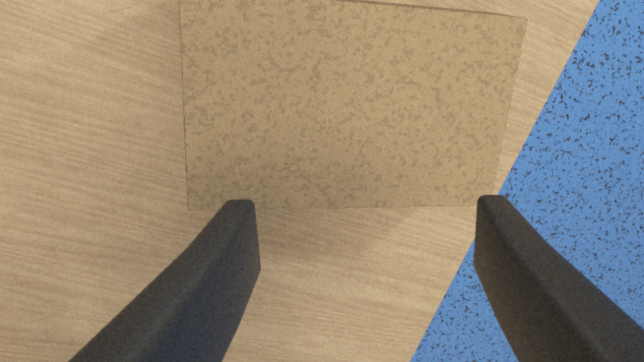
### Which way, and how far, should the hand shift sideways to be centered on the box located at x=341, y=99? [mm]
Left: 12 millimetres.

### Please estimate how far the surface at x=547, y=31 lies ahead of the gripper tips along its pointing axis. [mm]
188 millimetres.

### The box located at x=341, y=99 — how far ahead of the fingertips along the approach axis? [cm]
12 centimetres.

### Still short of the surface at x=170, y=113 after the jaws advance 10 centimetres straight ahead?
Yes.

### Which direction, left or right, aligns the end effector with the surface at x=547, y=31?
Right.

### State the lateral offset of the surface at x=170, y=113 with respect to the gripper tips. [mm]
Left: 115 millimetres.

